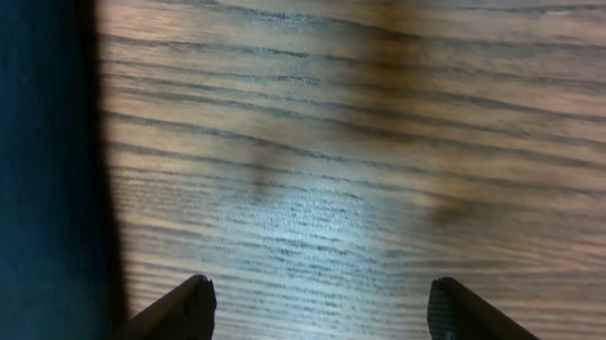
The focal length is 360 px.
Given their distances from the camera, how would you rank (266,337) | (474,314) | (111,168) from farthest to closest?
(266,337) > (111,168) > (474,314)

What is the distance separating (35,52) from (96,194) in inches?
1.87

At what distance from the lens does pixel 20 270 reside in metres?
0.108

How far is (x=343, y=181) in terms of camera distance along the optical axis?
10.9 centimetres

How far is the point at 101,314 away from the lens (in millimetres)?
137

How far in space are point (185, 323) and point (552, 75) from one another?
0.106 m

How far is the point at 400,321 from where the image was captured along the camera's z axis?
12.9cm

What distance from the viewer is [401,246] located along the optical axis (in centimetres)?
11.6

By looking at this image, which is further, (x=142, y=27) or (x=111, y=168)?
(x=111, y=168)

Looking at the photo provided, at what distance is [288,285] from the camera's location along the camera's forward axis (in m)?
0.128

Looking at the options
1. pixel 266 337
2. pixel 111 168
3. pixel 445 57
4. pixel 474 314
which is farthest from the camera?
pixel 266 337

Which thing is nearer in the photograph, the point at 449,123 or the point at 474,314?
the point at 474,314

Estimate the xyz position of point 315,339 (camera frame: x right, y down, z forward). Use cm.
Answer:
(0.5, 6.4, 13.8)

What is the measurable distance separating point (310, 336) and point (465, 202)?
76mm

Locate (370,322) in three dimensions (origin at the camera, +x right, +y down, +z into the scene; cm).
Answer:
(2.4, 5.5, 13.1)

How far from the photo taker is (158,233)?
0.415 feet

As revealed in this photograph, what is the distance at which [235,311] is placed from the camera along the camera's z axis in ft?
0.449

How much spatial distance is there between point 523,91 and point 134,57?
0.345ft

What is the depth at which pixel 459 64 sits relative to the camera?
0.297 ft

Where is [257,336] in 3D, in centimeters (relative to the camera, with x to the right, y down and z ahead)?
(-1.7, 6.4, 14.1)

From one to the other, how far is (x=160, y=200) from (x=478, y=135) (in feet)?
0.327

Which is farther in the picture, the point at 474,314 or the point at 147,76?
the point at 147,76
